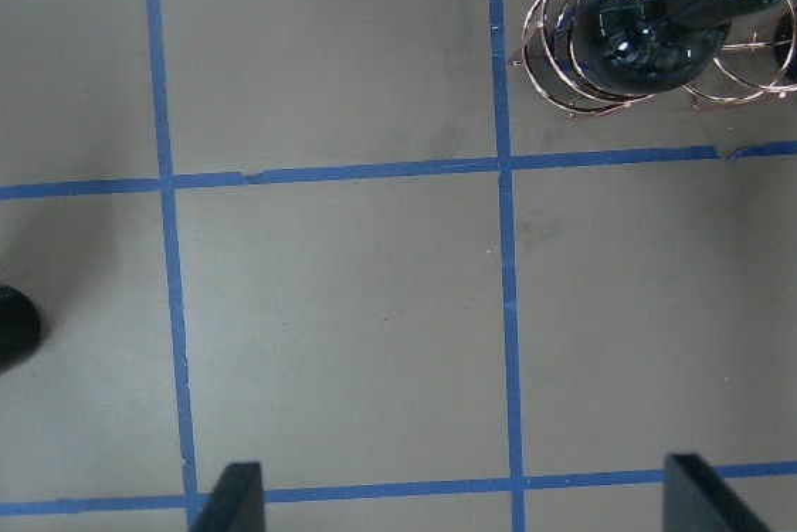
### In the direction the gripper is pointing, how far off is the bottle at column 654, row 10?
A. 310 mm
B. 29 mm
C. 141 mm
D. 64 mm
C.

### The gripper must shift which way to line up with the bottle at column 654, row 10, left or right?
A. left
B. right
B.

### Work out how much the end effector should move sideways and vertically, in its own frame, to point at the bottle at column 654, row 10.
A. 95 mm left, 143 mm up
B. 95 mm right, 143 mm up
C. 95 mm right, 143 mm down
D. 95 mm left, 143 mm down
B.

